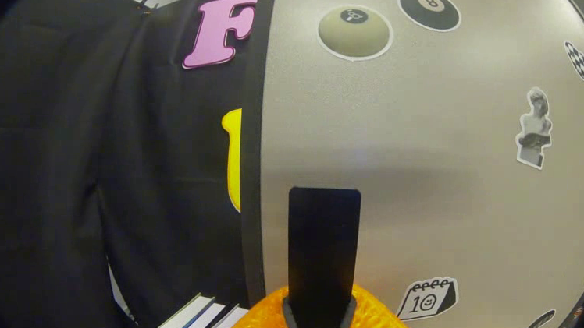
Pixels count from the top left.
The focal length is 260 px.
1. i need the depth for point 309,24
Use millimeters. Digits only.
131
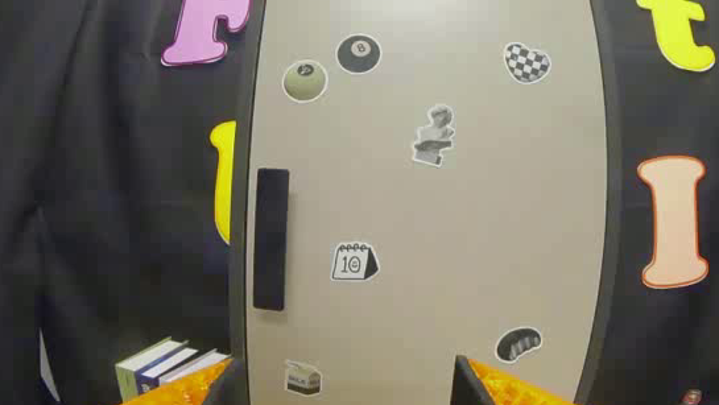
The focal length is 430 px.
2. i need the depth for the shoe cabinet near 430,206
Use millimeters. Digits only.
382
